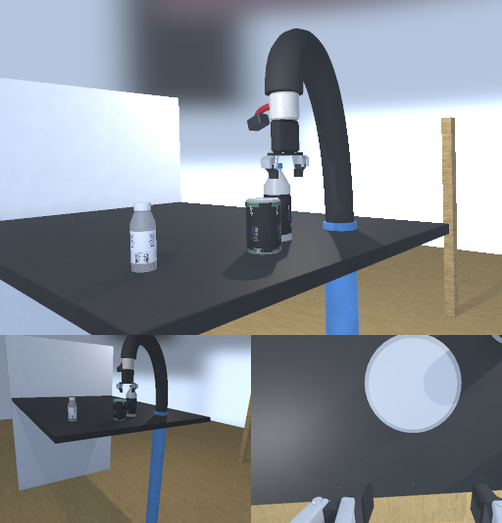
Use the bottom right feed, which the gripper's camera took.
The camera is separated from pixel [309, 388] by 27.9 centimeters.
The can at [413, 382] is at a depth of 14.1 centimeters.
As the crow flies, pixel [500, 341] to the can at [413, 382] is 15.2 centimeters.
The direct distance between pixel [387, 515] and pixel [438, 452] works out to 127.5 centimeters.
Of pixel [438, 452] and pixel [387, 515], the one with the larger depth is pixel [387, 515].
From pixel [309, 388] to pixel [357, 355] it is 8.0 centimeters.
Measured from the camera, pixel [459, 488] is 27.1 centimeters away.
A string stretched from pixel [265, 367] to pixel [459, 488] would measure 31.6 centimeters.
